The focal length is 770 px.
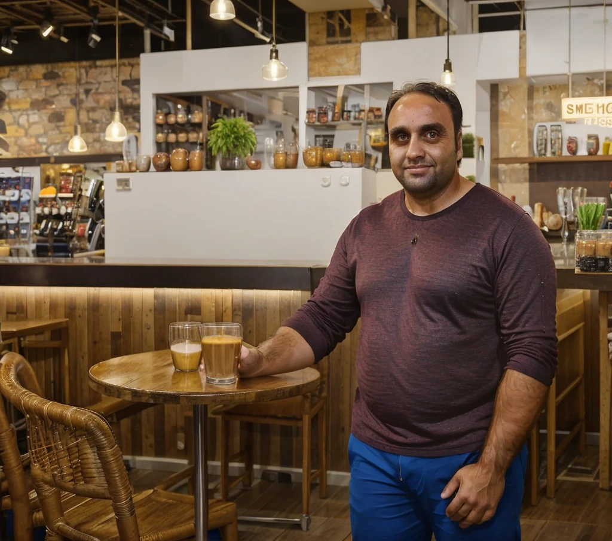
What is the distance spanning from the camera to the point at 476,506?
1.58 meters

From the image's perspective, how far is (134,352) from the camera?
4.32 m

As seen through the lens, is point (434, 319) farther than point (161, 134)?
No

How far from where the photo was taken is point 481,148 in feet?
29.5

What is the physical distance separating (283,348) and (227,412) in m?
1.69

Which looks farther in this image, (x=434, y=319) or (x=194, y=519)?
(x=194, y=519)

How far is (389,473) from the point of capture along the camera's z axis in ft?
5.64

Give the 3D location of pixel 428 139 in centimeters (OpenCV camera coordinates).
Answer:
(27, -29, 169)

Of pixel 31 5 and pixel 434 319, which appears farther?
pixel 31 5

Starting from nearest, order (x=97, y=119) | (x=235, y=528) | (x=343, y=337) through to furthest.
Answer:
(x=343, y=337) → (x=235, y=528) → (x=97, y=119)

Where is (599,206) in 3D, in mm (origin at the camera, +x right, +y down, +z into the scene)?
(1448, -317, 3785)

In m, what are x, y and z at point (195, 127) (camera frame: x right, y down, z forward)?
(-1.47, -1.89, 10.17)

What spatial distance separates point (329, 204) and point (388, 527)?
4.44 m

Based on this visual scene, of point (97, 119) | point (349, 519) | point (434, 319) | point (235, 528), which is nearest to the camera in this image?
point (434, 319)

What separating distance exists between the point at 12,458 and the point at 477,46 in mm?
7586

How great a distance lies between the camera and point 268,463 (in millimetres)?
4219

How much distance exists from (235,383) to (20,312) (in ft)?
9.33

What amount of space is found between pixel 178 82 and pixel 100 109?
2369 millimetres

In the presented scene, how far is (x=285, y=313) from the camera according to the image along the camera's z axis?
4.07m

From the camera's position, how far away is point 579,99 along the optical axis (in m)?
7.21

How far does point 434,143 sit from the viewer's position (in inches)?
66.4

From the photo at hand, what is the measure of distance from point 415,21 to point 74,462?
27.7ft

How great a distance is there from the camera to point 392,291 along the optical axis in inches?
68.4
